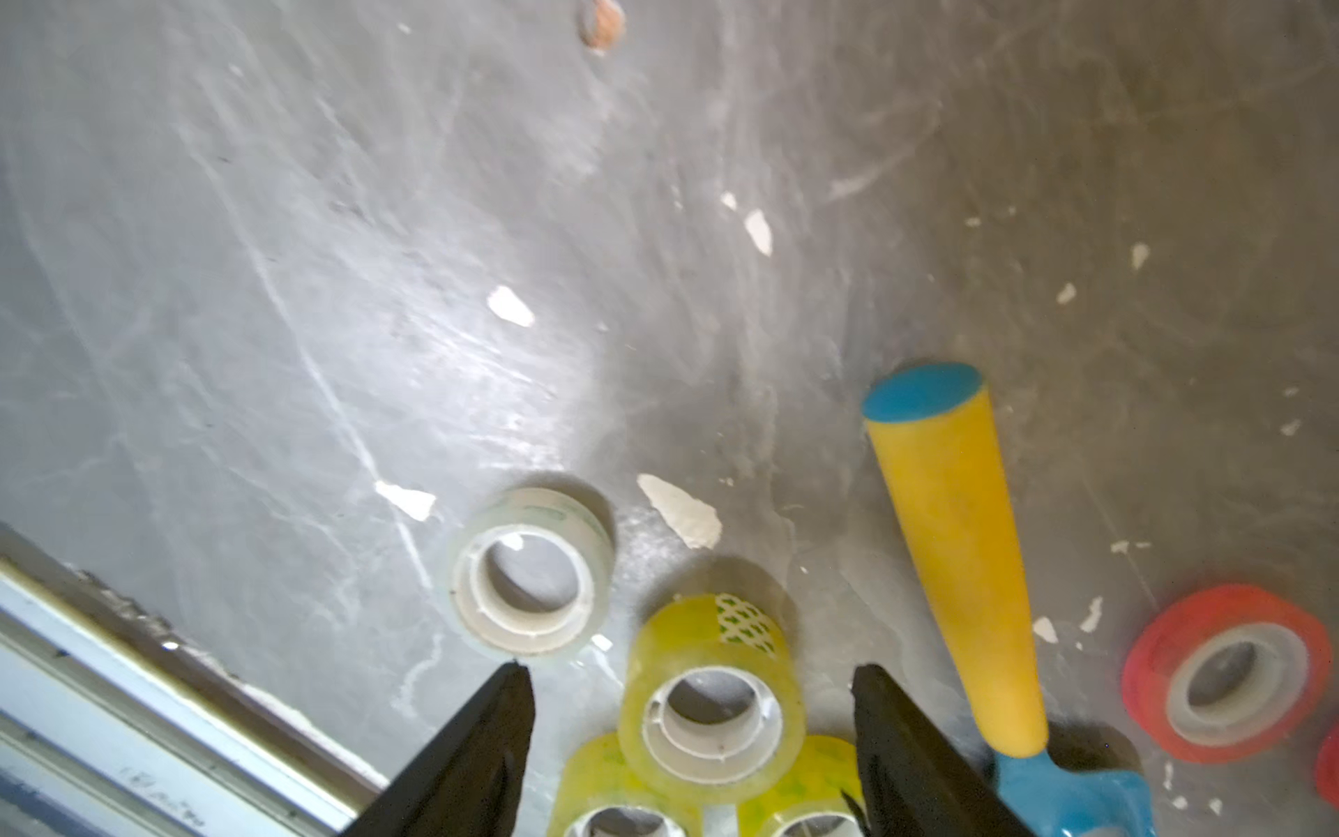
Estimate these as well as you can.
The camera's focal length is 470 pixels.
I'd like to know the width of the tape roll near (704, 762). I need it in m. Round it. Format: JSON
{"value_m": 0.05}
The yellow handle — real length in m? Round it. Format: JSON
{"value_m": 0.10}
